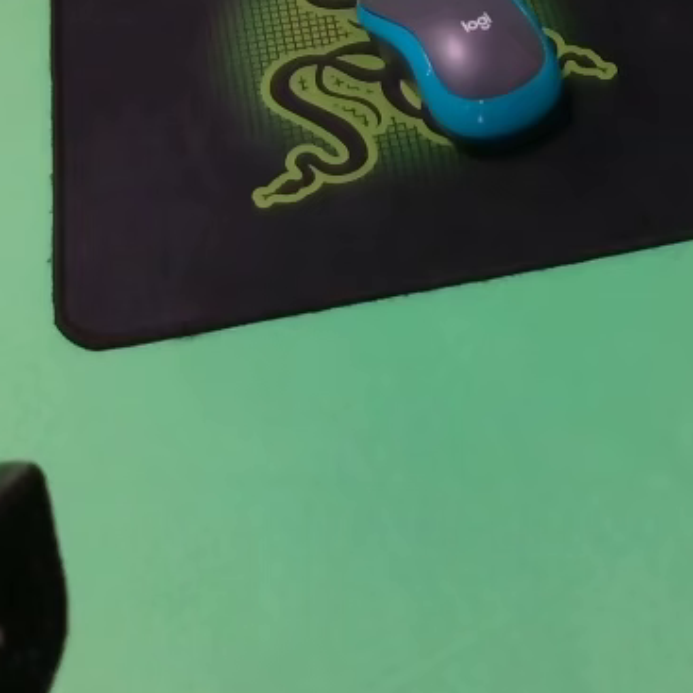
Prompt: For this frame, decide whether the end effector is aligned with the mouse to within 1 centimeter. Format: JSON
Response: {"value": false}

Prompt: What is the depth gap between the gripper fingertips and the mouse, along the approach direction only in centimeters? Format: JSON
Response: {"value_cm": 31.1}

